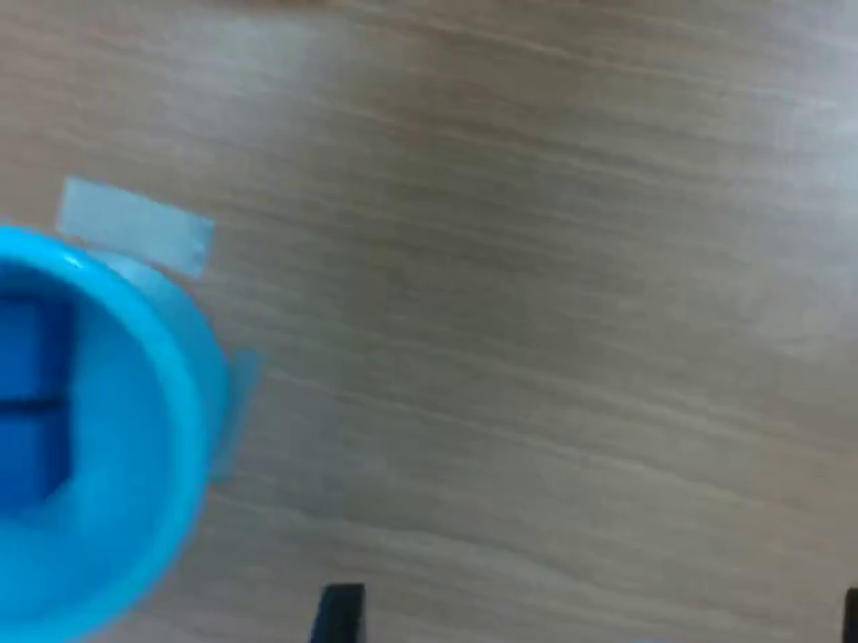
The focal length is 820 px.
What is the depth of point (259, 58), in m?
0.243
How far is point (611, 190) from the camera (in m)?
0.254
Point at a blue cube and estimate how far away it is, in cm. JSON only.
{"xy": [36, 328], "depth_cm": 22.4}
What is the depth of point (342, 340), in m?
0.255
